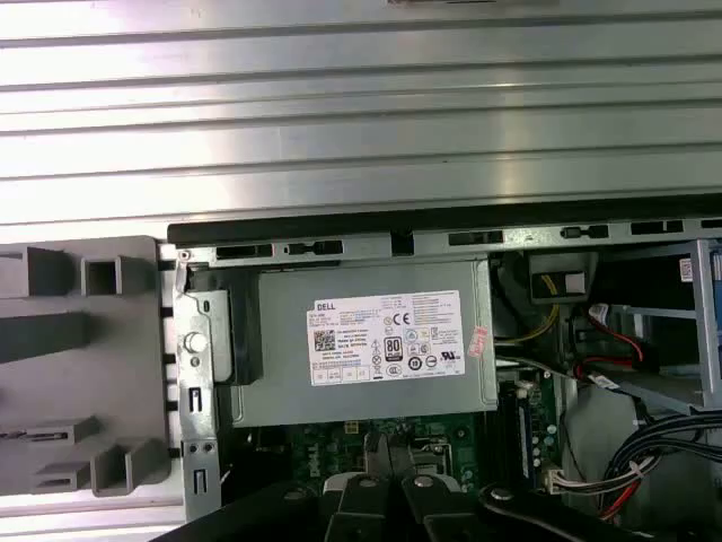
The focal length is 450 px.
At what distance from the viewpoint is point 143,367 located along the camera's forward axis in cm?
37.1

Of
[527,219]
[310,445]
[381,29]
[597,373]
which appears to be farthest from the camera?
[381,29]

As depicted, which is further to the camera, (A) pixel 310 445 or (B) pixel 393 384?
(A) pixel 310 445

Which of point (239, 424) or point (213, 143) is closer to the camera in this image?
point (239, 424)

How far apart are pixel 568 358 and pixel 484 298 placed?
0.557 ft

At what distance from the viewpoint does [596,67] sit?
39.1 centimetres

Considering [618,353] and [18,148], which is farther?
[18,148]

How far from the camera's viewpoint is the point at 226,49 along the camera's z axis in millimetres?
385

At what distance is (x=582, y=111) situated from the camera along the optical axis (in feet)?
1.278

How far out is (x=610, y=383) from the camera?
0.954 feet

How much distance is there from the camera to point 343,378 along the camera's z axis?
22.3 centimetres

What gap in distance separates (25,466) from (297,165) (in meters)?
0.338

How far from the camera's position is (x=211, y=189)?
38.1 cm

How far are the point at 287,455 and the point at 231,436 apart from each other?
8.9 cm

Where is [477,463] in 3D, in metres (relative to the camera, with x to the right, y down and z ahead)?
(0.096, 0.152, 0.362)

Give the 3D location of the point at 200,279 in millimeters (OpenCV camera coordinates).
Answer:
(-76, 1, 212)

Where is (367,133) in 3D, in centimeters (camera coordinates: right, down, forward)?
(0.7, -12.4, 38.6)

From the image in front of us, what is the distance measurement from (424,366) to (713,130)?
1.211 feet

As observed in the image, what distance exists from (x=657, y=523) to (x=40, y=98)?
25.41 inches

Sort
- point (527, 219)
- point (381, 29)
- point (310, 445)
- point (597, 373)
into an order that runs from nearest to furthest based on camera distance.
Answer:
point (527, 219)
point (597, 373)
point (310, 445)
point (381, 29)

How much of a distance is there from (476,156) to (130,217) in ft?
0.992

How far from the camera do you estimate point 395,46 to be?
0.388 m

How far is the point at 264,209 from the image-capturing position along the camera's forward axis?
382 mm
